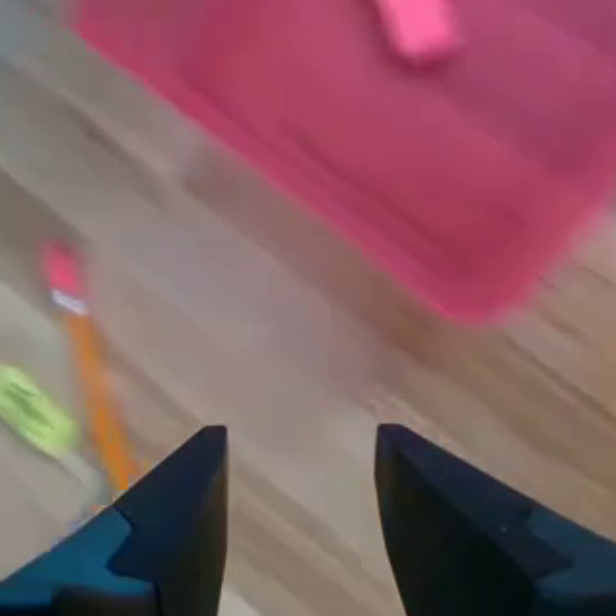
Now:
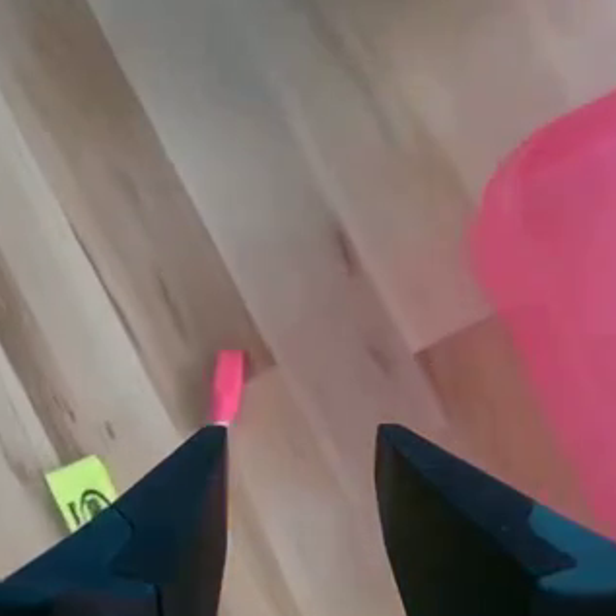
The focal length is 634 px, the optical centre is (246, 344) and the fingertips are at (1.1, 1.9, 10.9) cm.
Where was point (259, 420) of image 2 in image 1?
[107, 294]
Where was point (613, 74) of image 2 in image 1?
out of view
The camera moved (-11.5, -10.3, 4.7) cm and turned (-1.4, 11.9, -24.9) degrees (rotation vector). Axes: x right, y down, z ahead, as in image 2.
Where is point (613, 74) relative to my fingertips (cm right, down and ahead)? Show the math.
Same point in image 1: out of view, so can't triangulate
Depth by eye ~ 22.3 cm
Right of the camera = (x - centre x) * depth / focal length = (613 - 246) * 22.3 / 634 = 12.9 cm
Down from the camera = (y - centre y) * depth / focal length = (74 - 344) * 22.3 / 634 = -9.5 cm
From the fingertips = (right, down, depth) - fingertips = (12.9, -9.5, 22.3) - (1.1, 1.9, 10.9) = (11.8, -11.4, 11.4) cm
Is that point where the fingertips would close? no
